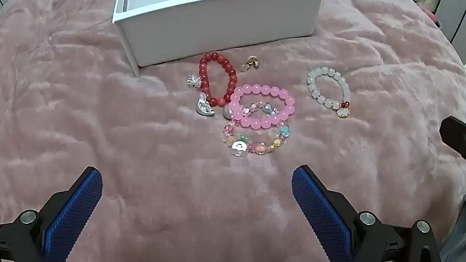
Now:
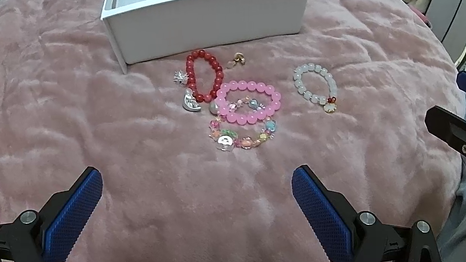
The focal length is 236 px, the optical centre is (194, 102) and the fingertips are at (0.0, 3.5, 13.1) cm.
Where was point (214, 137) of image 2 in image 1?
[228, 142]
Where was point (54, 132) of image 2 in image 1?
[65, 136]
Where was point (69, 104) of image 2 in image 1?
[80, 108]
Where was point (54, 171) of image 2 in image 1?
[65, 175]
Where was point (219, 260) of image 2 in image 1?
out of view
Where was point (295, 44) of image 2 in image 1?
[308, 47]
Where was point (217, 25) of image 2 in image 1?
[231, 27]
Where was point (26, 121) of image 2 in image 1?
[36, 123]
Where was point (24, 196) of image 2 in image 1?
[36, 199]
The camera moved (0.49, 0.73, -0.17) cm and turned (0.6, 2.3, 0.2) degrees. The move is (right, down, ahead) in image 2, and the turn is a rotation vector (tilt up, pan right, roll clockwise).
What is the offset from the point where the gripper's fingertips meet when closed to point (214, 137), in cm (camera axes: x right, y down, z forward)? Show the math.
Same point in image 1: (228, 142)
Lens distortion: small
Without the rotation = (228, 142) rotated by (-0.6, -2.3, -0.2) degrees = (219, 144)
Parallax in y = 144 − 137 = 7 px, too small to triangulate
Estimated depth ≈ 25.4 cm
Right of the camera = (x − centre x) × depth / focal length = (214 − 194) × 25.4 / 236 = 2.2 cm
Down from the camera = (y − centre y) × depth / focal length = (137 − 102) × 25.4 / 236 = 3.8 cm
From the fingertips = (right, down, depth) − fingertips = (2.2, 3.8, 25.4) − (0.0, 3.5, 13.1) = (2.2, 0.3, 12.3) cm
If I closed now, would that point be between the fingertips? no
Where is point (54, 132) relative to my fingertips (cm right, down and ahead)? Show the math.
Same point in image 1: (65, 136)
Lens distortion: too large to triangulate
Estimated depth ≈ 25.4 cm
Right of the camera ≈ -17.4 cm
Down from the camera ≈ 3.7 cm
From the fingertips = (right, down, depth) − fingertips = (-17.4, 3.7, 25.4) − (0.0, 3.5, 13.1) = (-17.4, 0.2, 12.3) cm
If I closed now, would that point be between the fingertips? no
